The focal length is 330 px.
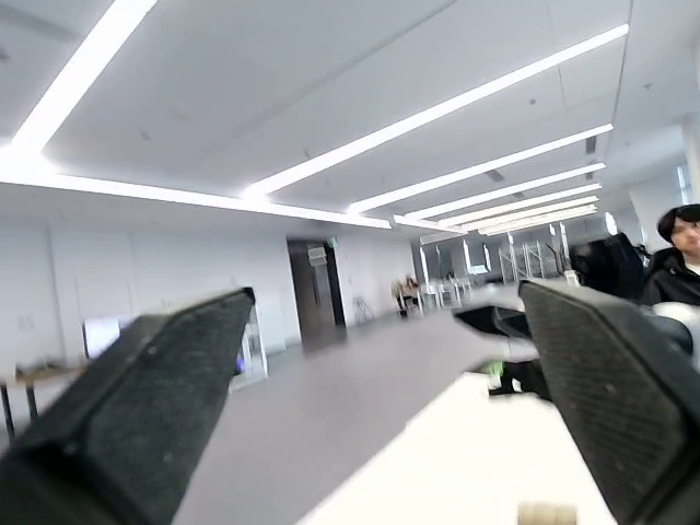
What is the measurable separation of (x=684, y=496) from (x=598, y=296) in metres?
0.04

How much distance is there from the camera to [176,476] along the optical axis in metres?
0.06

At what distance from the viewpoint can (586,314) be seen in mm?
67

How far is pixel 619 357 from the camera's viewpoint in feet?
0.20

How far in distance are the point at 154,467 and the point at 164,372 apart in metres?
0.02

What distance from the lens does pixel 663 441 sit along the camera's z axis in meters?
0.05

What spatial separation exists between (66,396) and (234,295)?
0.130ft

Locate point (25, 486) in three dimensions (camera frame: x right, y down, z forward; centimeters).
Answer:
(-4.3, 2.6, 4.1)

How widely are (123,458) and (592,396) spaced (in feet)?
0.28

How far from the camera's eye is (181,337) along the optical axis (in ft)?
0.21

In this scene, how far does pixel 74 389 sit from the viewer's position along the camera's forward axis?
5.1cm

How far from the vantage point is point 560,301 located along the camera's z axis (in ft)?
0.25

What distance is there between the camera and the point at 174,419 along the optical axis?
0.202 ft

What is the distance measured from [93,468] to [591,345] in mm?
87

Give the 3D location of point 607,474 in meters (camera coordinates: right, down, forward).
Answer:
(0.048, 0.038, 0.065)

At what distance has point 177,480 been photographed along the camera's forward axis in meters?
0.06

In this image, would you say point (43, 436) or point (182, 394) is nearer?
point (43, 436)

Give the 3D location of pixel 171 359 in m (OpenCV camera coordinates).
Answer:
(-0.035, 0.015, 0.061)
